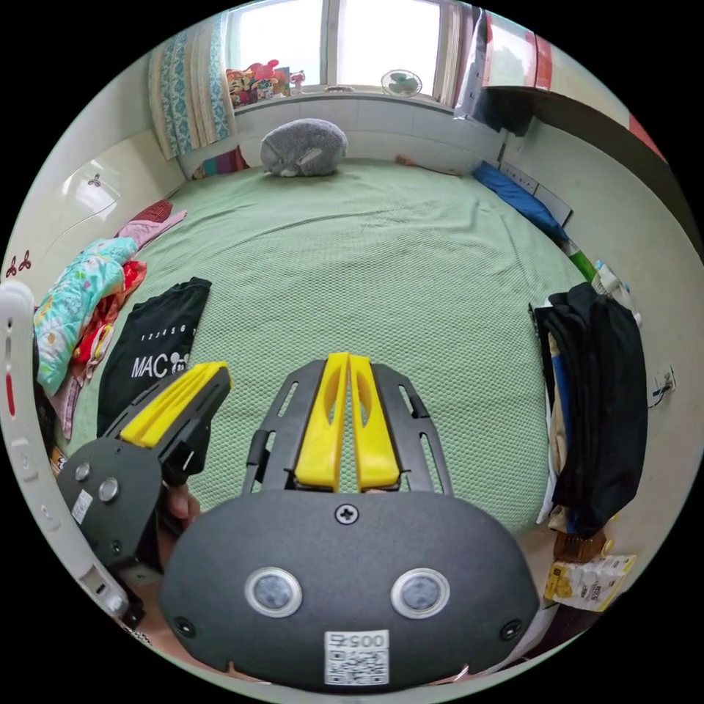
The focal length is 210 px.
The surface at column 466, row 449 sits 24.1 cm from the camera.
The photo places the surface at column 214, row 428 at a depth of 25.3 cm.
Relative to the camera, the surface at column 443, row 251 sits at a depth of 42.1 cm.
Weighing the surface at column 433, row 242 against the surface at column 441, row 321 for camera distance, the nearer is the surface at column 441, row 321.
